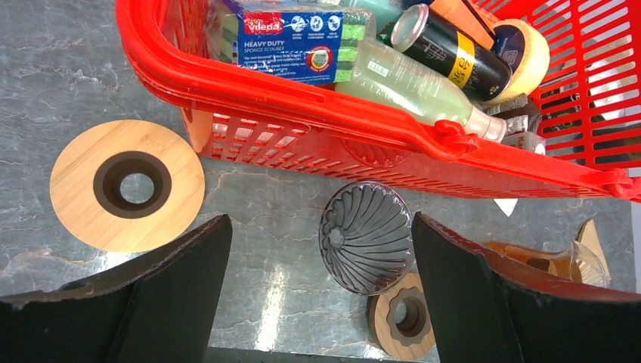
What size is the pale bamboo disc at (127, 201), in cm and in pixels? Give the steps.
Physical size ≈ 11.7 cm
Opposite edges: (127, 119), (127, 252)
Size in pixels = 252 − 119 = 133 px
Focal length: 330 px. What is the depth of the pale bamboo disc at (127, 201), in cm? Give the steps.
Depth = focal length × physical size ÷ size in pixels = 330 × 11.7 ÷ 133 = 29.0 cm
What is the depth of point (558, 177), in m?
0.206
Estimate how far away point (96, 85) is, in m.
0.309
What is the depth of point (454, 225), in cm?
47.2
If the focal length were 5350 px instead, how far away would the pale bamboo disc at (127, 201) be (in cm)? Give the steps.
Depth = focal length × physical size ÷ size in pixels = 5350 × 11.7 ÷ 133 = 470.6 cm
